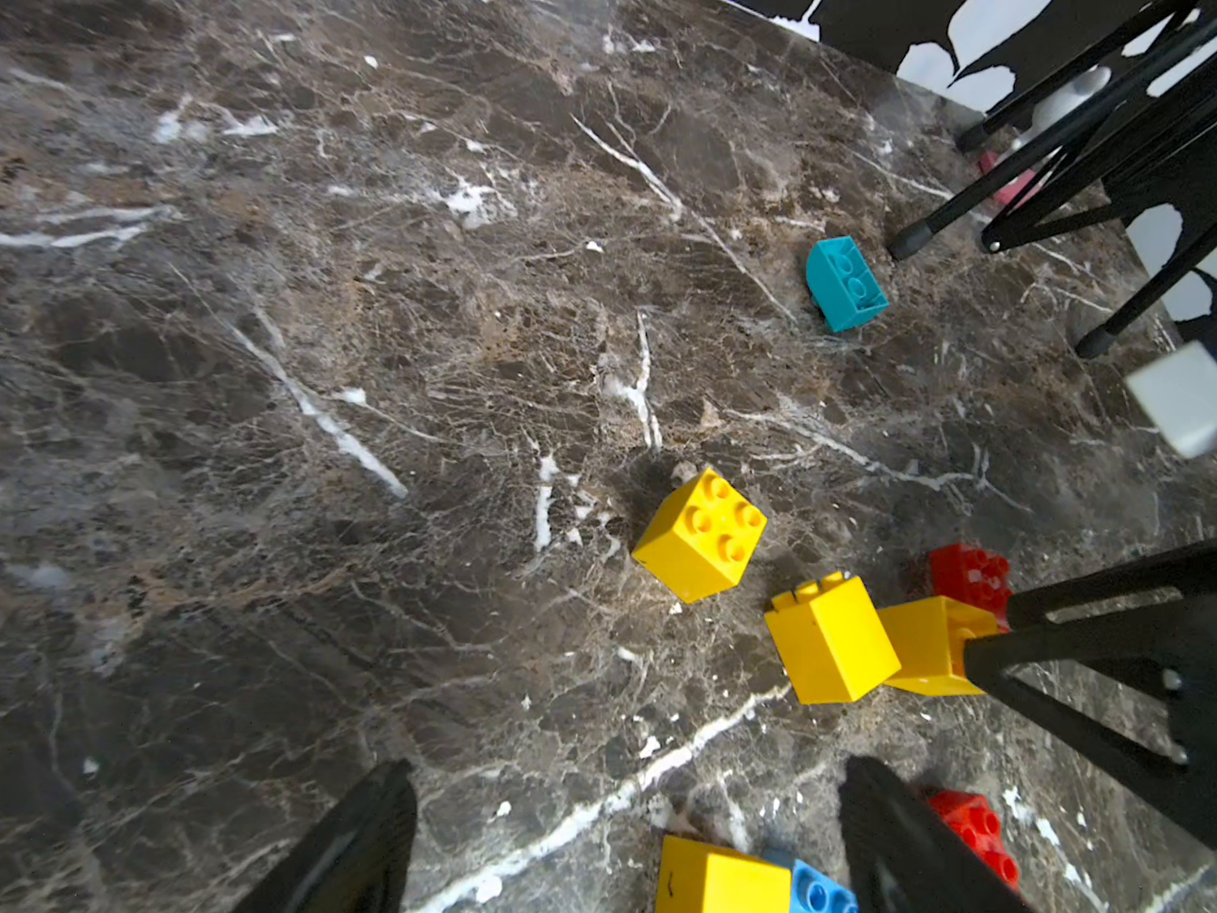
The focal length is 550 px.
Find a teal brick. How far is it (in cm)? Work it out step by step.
Position in the image: (845, 283)
Opposite edges: (817, 243), (864, 324)
Apparent size = √((864 - 817)² + (324 - 243)²) = 94 px
True size ≈ 5.3 cm
Depth = focal length × true size / apparent size = 550 × 5.3 / 94 = 31.0 cm
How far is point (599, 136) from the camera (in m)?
0.314
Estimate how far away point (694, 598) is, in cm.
22.5
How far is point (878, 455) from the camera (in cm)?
31.4
